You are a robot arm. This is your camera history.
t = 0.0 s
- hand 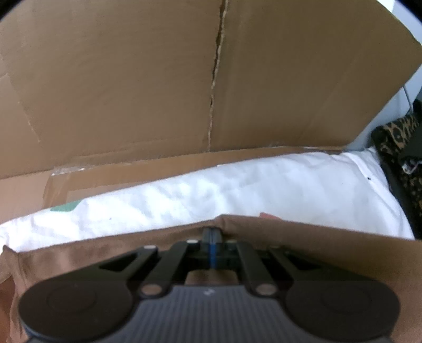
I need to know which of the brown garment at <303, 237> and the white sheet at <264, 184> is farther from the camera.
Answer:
white sheet
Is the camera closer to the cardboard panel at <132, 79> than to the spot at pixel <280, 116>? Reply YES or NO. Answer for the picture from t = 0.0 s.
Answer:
YES
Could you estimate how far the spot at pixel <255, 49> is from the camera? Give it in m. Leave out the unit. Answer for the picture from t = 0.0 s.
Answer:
0.12
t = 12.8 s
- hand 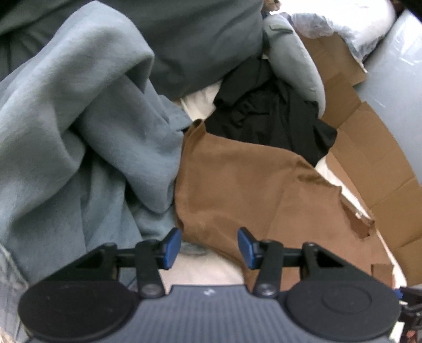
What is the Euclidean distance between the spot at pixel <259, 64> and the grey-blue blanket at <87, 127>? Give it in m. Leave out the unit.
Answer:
0.35
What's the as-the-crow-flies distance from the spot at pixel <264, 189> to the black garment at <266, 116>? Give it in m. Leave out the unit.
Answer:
0.14
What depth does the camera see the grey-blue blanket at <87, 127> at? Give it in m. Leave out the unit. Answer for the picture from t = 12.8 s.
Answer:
0.10
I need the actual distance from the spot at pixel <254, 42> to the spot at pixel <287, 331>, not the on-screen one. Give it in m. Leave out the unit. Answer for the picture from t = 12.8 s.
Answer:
0.41
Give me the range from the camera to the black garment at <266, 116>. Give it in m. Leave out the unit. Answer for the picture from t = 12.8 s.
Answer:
0.33
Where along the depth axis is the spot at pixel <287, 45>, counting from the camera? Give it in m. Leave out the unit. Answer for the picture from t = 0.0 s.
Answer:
0.12
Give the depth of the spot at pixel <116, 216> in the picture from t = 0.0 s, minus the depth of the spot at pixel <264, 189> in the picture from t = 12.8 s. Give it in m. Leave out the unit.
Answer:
-0.13
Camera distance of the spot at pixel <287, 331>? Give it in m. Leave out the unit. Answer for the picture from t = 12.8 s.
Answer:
0.04
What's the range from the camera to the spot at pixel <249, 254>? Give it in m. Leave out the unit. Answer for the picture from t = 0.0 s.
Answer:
0.09
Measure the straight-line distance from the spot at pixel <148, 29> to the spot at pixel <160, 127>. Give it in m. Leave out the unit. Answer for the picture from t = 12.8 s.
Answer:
0.14
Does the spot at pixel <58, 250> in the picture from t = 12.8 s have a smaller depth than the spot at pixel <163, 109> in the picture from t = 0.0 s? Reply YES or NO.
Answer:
YES
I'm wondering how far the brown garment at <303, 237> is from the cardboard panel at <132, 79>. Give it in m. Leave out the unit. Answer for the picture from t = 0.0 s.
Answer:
0.18
